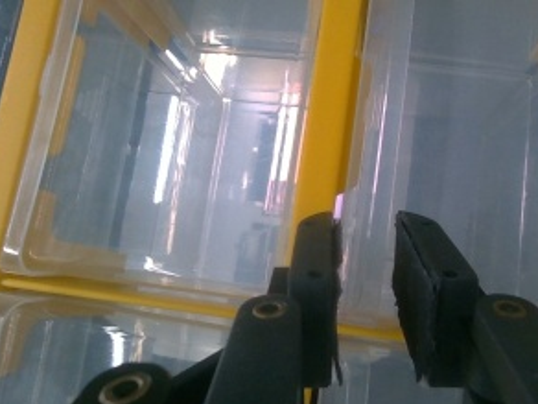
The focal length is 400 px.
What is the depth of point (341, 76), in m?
0.098
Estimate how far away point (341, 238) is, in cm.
9.3
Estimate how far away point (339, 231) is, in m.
0.094
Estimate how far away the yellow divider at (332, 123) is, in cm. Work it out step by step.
Physical size ~ 1.1 cm
Endpoints: (305, 120), (350, 126)
Size in the image = sqrt((350 - 305)**2 + (126 - 120)**2) = 45 px
Distance = focal length * physical size / size in the image = 400 * 1.1 / 45 = 9.8 cm
